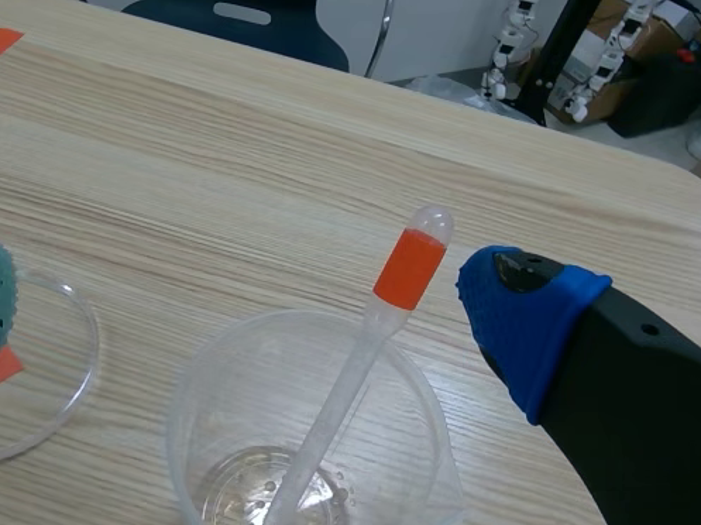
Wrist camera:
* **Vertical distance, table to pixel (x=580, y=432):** 160 mm
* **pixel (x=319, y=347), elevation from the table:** 81 mm
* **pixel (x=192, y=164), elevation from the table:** 0 mm
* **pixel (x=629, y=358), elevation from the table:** 177 mm
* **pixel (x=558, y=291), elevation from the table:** 172 mm
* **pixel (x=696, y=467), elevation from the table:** 177 mm
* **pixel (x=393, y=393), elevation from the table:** 83 mm
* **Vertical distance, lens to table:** 236 mm
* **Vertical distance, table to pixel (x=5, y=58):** 0 mm
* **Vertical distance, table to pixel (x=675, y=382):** 181 mm
